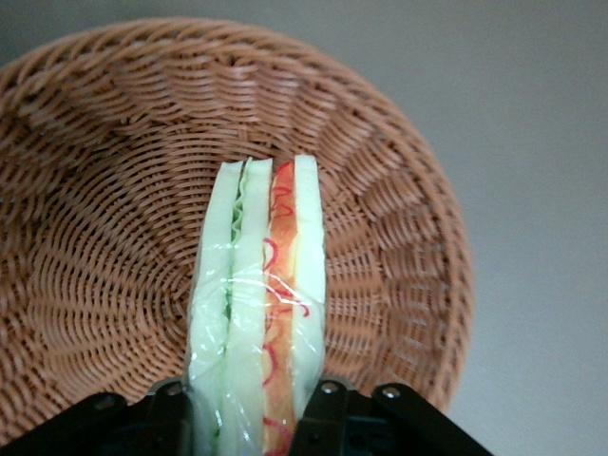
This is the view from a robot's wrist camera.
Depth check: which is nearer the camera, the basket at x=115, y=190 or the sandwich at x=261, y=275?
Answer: sandwich
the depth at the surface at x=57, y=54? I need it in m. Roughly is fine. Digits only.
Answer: 0.16
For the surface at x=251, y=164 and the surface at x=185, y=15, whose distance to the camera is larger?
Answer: surface at x=185, y=15
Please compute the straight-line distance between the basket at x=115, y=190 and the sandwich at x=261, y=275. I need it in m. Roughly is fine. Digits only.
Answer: 0.13
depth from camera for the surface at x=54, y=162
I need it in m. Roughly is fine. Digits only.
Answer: 0.20
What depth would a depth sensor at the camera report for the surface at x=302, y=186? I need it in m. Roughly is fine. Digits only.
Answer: 0.15
